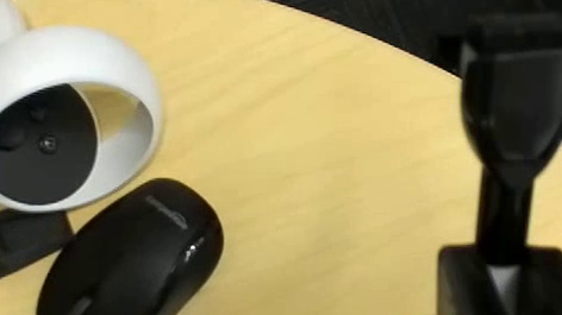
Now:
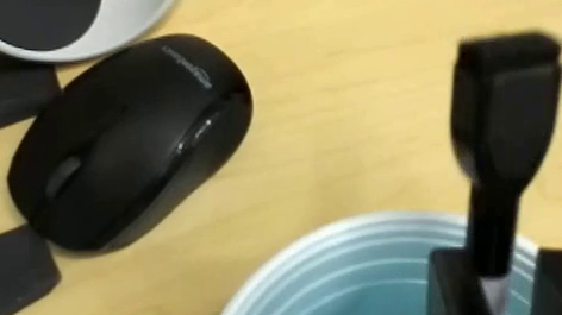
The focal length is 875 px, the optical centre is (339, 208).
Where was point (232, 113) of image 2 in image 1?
[208, 243]
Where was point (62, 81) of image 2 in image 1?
[72, 223]
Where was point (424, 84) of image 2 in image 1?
[364, 195]
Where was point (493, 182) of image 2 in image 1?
moved
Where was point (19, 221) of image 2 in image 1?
out of view
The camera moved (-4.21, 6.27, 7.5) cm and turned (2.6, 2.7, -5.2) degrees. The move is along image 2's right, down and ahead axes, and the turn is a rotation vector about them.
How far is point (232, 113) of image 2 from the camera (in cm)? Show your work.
In image 1: (208, 243)
Lens distortion: small
Corrected for the turn = (208, 243) rotated by (-2.6, -2.7, 5.2) degrees = (161, 269)
Disparity in y = 269 - 113 = 156 px
Pixels from centre = 269 - 208 = 61 px
Depth = (focal length * move down - pixels from centre * move ahead) / disparity = (875 * 6.27 - 61 * 7.5) / 156 = (5486.25 - 457.5) / 156 = 5028.75 / 156 = 32.2 cm
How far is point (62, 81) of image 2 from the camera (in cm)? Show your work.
In image 1: (72, 223)
Lens distortion: small
Corrected for the turn = (72, 223) rotated by (-2.6, -2.7, 5.2) degrees = (24, 237)
Disparity in y = 237 - 81 = 156 px
Pixels from centre = 237 - 208 = 29 px
Depth = (focal length * move down - pixels from centre * move ahead) / disparity = (875 * 6.27 - 29 * 7.5) / 156 = (5486.25 - 217.5) / 156 = 5268.75 / 156 = 33.8 cm
